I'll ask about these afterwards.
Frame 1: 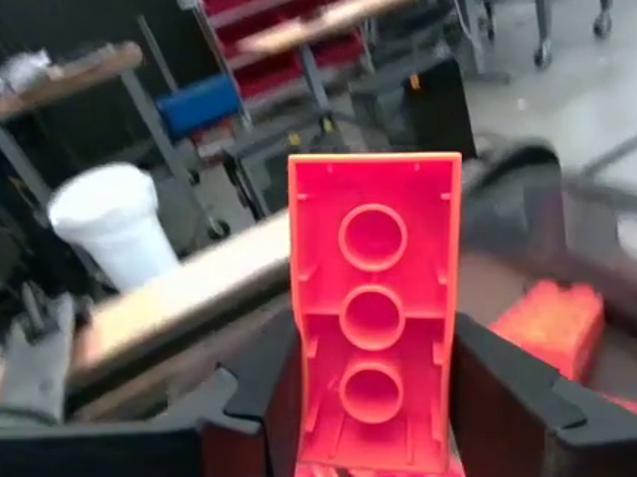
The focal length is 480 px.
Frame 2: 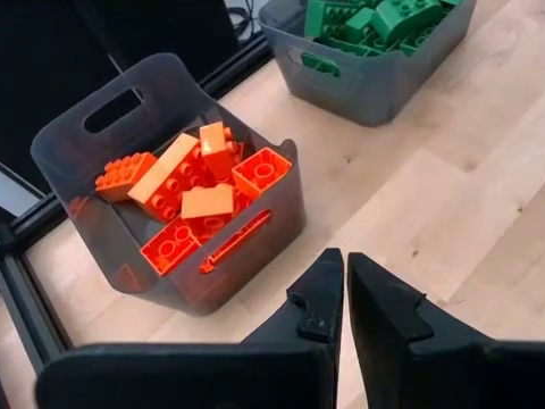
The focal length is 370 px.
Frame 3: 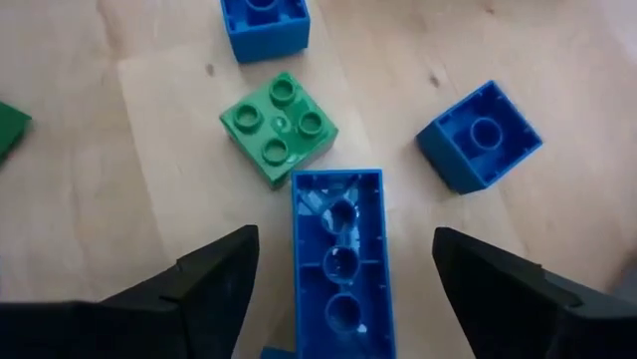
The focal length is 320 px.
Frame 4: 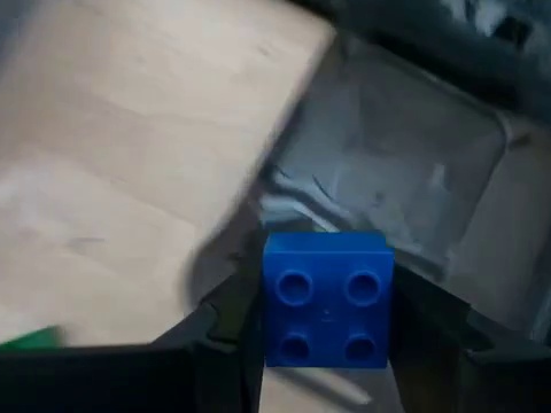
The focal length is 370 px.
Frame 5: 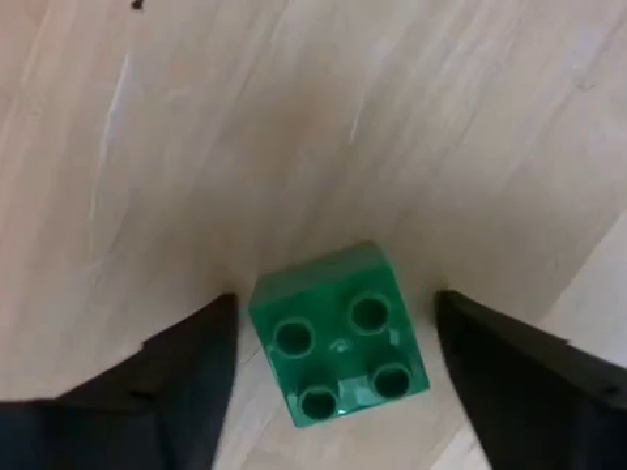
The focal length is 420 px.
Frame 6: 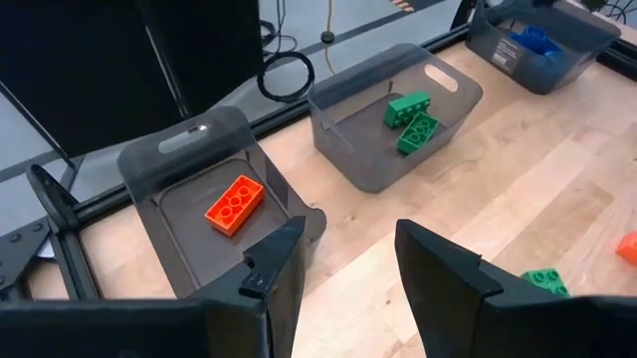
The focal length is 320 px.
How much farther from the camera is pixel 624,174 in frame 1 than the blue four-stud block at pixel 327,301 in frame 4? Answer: 1683 millimetres.
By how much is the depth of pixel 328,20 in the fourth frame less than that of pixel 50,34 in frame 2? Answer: 956 millimetres.
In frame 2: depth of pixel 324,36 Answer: 367 millimetres.
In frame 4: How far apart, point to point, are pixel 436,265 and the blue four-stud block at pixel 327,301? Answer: 165 millimetres.
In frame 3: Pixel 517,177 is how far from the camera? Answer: 127 millimetres.
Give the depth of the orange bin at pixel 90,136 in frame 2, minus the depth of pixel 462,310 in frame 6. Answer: 275 millimetres.
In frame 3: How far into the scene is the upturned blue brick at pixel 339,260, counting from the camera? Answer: 98 millimetres.
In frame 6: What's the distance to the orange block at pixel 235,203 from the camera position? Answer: 364 millimetres.
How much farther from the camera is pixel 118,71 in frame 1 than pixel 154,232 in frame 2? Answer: 1610 millimetres.
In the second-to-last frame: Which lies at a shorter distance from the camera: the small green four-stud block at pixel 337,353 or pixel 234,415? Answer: The small green four-stud block at pixel 337,353.
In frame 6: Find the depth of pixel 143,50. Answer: 1216 millimetres.
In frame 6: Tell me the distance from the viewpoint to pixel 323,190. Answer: 407 millimetres.
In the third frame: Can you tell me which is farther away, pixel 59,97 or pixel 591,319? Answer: Pixel 59,97.
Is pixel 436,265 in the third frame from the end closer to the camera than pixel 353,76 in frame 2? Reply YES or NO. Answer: YES.
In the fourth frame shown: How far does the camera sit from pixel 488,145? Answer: 228 millimetres.
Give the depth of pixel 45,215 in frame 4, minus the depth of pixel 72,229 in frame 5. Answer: 155 millimetres.
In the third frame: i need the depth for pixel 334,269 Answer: 98 millimetres.
